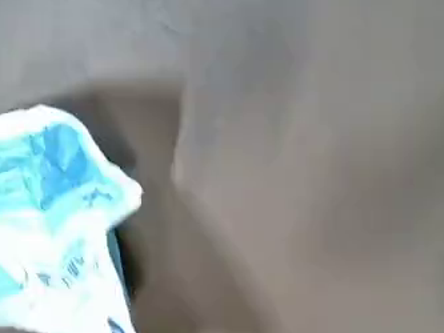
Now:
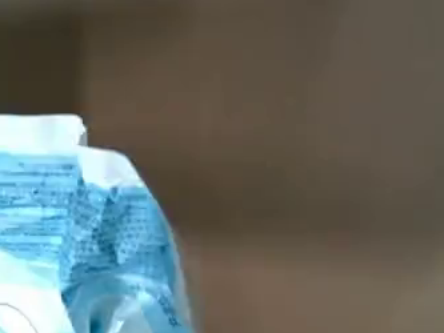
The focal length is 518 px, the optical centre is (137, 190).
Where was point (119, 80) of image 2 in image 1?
[201, 153]
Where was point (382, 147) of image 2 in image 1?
[427, 246]
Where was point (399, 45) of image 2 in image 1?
out of view
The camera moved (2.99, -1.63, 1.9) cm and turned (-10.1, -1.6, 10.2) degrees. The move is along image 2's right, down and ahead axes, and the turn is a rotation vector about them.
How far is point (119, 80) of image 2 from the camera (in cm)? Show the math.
Same point in image 1: (201, 153)
Lens distortion: small
Without the rotation = (201, 153) rotated by (10.1, 1.6, -10.2) degrees = (202, 47)
Disparity in x = 202 − 119 = 83 px
Pixels from centre = 202 − 137 = 65 px
Depth = (focal length × move right − pixels from centre × move ahead) / disparity = (518 × 2.99 − 65 × 1.9) / 83 = (1548.82 − 123.5) / 83 = 1425.32 / 83 = 17.2 cm
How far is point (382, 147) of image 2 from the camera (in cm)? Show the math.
Same point in image 1: (427, 246)
Lens distortion: small
Without the rotation = (427, 246) rotated by (10.1, 1.6, -10.2) degrees = (445, 100)
Disparity in x = 445 − 382 = 63 px
Pixels from centre = 445 − 137 = 308 px
Depth = (focal length × move right − pixels from centre × move ahead) / disparity = (518 × 2.99 − 308 × 1.9) / 63 = (1548.82 − 585.2) / 63 = 963.62 / 63 = 15.3 cm
